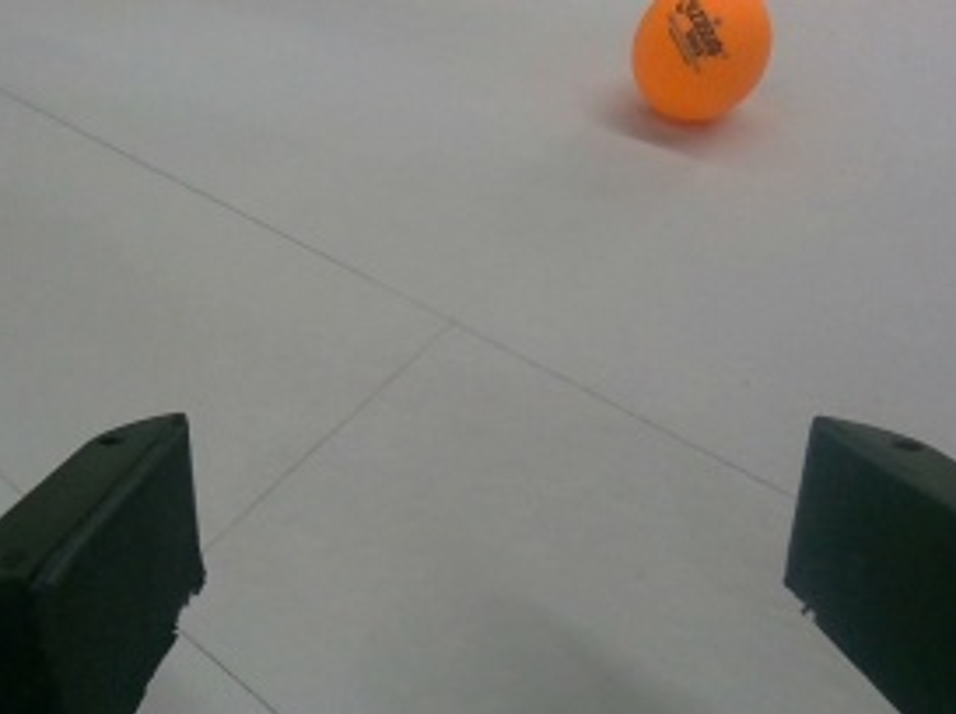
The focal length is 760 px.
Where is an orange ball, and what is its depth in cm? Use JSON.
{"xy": [705, 40], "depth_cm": 21.4}
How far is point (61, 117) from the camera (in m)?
0.243
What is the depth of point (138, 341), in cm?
17.8
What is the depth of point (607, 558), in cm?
14.2
